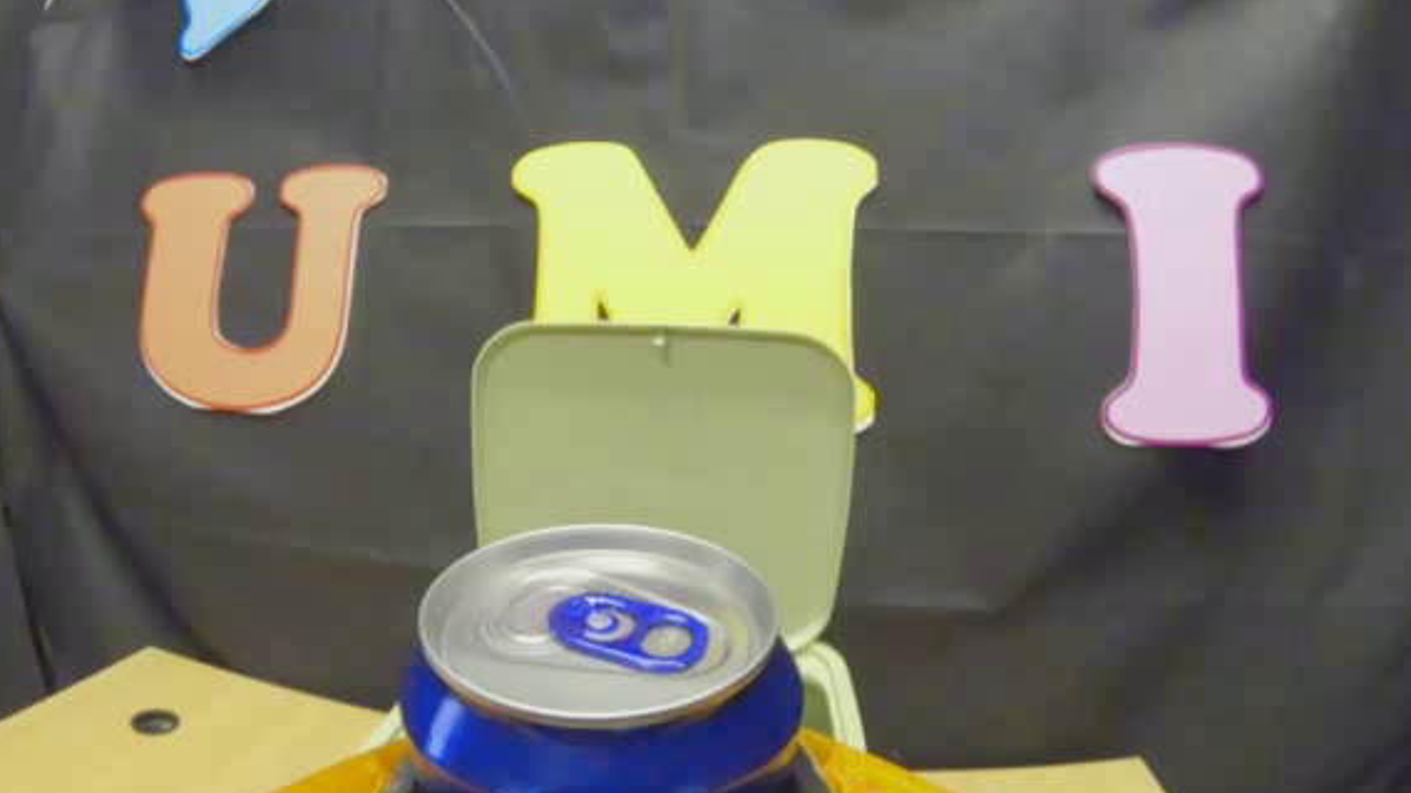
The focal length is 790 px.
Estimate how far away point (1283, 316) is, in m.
0.515
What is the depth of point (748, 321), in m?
0.716
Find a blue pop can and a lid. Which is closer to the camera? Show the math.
Blue pop can: pixel (602, 699), depth ≈ 9.9 cm
Lid: pixel (669, 426), depth ≈ 39.2 cm
Depths: 9.9 < 39.2
Closer: blue pop can
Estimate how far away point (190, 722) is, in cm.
69.9
